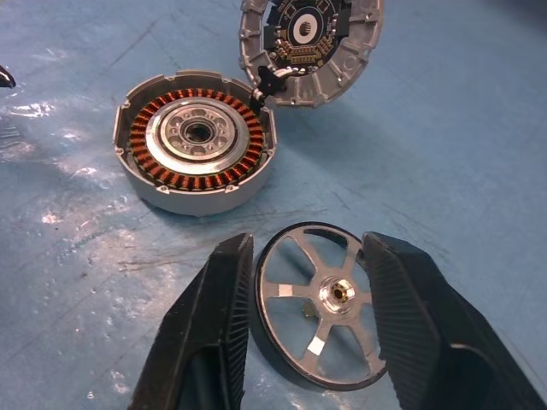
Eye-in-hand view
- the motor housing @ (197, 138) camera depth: 9.3 in
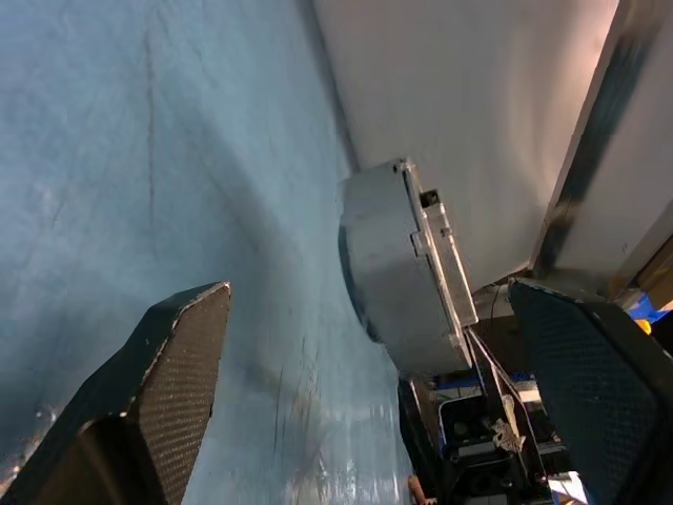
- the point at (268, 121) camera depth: 13.4 in
